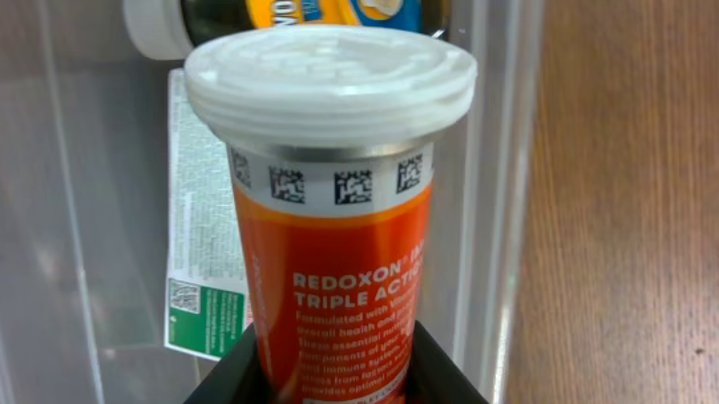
Query: What's the distance from my viewpoint to the surface at (433, 181)?
Result: Somewhere near 7.4 in.
Query: What is the Euclidean distance between the surface at (457, 160) and the surface at (564, 36)?
Result: Looks like 2.5 in.
Query: What's the camera depth reading for the surface at (564, 36)?
Result: The surface at (564, 36) sits about 6.7 in away.
Query: Camera distance of the surface at (457, 160)?
Result: 7.3 in or so.
Query: 4 in — is the surface at (177, 356) closer than that to the camera? (yes/no)
Result: No.
Query: depth from camera for the surface at (384, 319)
Result: 2.6 in or so.
Query: I need to know which is nearer the camera, the surface at (69, 130) or the surface at (186, 209).
Result: The surface at (186, 209).
Query: Straight-line distance, the surface at (186, 209) to the surface at (433, 181)?
Result: I'd say 4.1 in.
